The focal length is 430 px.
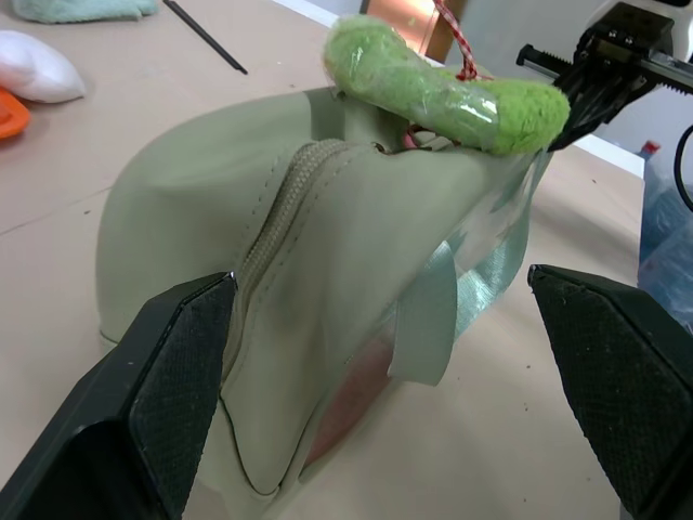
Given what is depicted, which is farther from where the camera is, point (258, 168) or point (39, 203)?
point (39, 203)

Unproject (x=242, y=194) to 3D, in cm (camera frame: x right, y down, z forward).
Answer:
(-2.7, -1.7, 10.9)

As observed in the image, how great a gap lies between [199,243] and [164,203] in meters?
0.014

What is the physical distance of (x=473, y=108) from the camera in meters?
0.126

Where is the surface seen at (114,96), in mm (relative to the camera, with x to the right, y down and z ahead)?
(-216, -151, 387)

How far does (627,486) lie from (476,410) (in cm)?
19.2

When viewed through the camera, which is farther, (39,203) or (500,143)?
(39,203)

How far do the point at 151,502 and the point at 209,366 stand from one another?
25 mm

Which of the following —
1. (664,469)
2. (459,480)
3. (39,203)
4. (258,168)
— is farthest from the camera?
(39,203)

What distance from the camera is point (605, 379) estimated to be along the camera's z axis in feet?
0.243

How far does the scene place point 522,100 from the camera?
0.428 ft

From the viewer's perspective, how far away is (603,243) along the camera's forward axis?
1.438 feet

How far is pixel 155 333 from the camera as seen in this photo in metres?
0.069

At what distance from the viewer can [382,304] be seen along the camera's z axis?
10.5 cm

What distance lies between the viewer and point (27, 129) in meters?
0.325

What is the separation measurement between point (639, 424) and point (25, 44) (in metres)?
0.433

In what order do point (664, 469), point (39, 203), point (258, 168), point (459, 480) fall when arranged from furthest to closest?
point (39, 203)
point (459, 480)
point (258, 168)
point (664, 469)

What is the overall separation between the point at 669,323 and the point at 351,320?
2.55 inches

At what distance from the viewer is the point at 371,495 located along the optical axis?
0.659ft

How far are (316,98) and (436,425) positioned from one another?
0.185m

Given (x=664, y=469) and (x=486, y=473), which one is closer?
(x=664, y=469)

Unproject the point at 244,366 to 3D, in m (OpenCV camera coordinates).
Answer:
(-0.030, 0.031, 0.123)

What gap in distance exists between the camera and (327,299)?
4.37 inches
